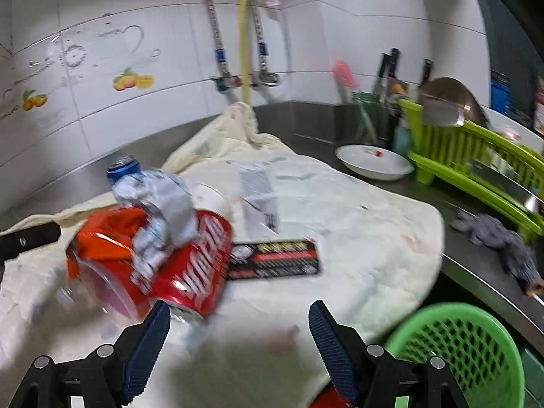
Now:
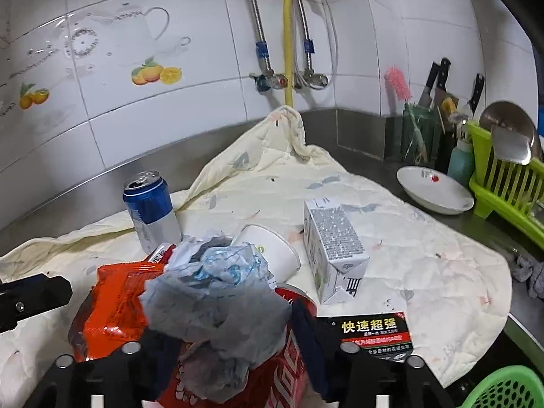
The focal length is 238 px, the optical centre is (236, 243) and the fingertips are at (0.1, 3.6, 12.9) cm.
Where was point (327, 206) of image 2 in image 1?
[255, 170]
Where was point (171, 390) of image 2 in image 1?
[127, 274]
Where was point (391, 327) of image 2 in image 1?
[301, 248]
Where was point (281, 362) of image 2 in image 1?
[198, 251]
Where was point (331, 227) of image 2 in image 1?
[251, 180]
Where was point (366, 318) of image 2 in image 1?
[280, 242]
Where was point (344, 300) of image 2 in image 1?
[268, 235]
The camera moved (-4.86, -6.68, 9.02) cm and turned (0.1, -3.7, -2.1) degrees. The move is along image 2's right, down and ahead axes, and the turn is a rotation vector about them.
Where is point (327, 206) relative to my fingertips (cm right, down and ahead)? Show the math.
Match in image 1: (255, 170)
Lens distortion: too large to triangulate
Estimated depth ~ 25.4 cm
Right of the camera ~ 10.3 cm
Down from the camera ~ -4.1 cm
Offset = (right, down, depth) - fingertips = (10.3, -4.1, 25.4) - (0.1, 3.6, 12.9) = (10.2, -7.7, 12.5) cm
Is that point where the fingertips would close? no
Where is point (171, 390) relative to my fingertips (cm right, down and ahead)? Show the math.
Match in image 1: (127, 274)
Lens distortion: too large to triangulate
Estimated depth ~ 12.7 cm
Right of the camera ~ -4.2 cm
Down from the camera ~ 9.5 cm
Offset = (right, down, depth) - fingertips = (-4.2, 9.5, 12.7) - (0.1, 3.6, 12.9) = (-4.3, 5.9, -0.2) cm
Is that point where the fingertips would close? no
